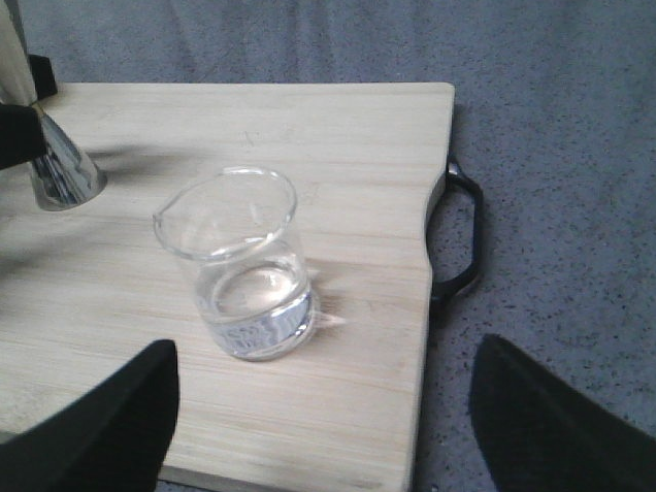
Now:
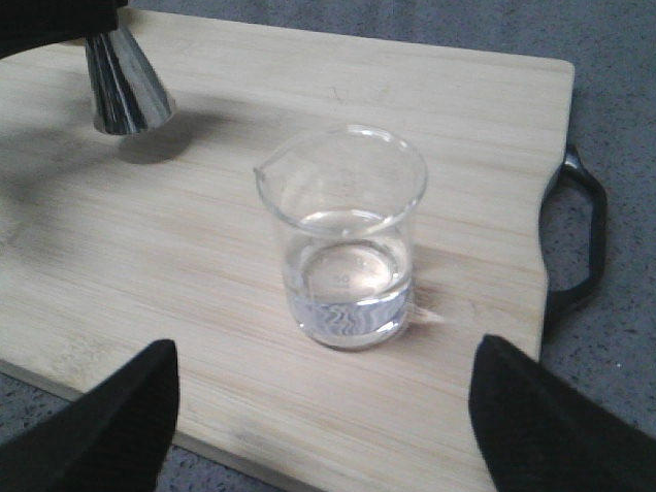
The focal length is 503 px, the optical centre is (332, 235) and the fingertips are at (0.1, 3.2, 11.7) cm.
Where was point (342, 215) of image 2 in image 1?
[238, 244]
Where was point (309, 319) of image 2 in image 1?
[225, 338]
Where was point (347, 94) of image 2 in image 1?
[257, 136]
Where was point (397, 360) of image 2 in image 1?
[307, 361]
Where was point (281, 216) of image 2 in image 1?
[181, 254]
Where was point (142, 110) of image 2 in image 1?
[76, 187]
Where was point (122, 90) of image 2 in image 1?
[57, 173]
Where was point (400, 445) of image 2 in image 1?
[307, 431]
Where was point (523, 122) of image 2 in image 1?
[411, 141]
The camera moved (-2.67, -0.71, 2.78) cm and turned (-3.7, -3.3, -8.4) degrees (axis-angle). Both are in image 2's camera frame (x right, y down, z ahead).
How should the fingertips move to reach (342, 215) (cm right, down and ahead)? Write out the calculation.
In image 1: (238, 244)
Lens distortion: small
Corrected for the turn = (238, 244) rotated by (3.7, 3.3, 8.4) degrees = (270, 200)
Disparity in x = 270 - 342 = -72 px
Pixels from centre = 270 - 332 = -62 px
Depth = (focal length * move right - pixels from centre * move ahead) / disparity = (503 * (-2.67) - (-62) * 2.78) / (-72) = (-1343.01 - (-172.36)) / (-72) = -1170.65 / (-72) = 16.3 cm
Right of the camera = (x - centre x) * depth / focal length = (342 - 332) * 16.3 / 503 = 0.3 cm
Down from the camera = (y - centre y) * depth / focal length = (215 - 235) * 16.3 / 503 = -0.6 cm
Offset = (right, down, depth) - fingertips = (0.3, -0.6, 16.3) - (0.1, 3.2, 11.7) = (0.2, -3.8, 4.6) cm
Is that point where the fingertips would close? no
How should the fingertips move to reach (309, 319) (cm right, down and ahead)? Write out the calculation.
In image 1: (225, 338)
Lens distortion: small
Corrected for the turn = (225, 338) rotated by (3.7, 3.3, 8.4) degrees = (245, 289)
Disparity in x = 245 - 309 = -64 px
Pixels from centre = 245 - 332 = -87 px
Depth = (focal length * move right - pixels from centre * move ahead) / disparity = (503 * (-2.67) - (-87) * 2.78) / (-64) = (-1343.01 - (-241.86)) / (-64) = -1101.15 / (-64) = 17.2 cm
Right of the camera = (x - centre x) * depth / focal length = (309 - 332) * 17.2 / 503 = -0.8 cm
Down from the camera = (y - centre y) * depth / focal length = (319 - 235) * 17.2 / 503 = 2.9 cm
Offset = (right, down, depth) - fingertips = (-0.8, 2.9, 17.2) - (0.1, 3.2, 11.7) = (-0.9, -0.3, 5.5) cm
Is that point where the fingertips would close? no
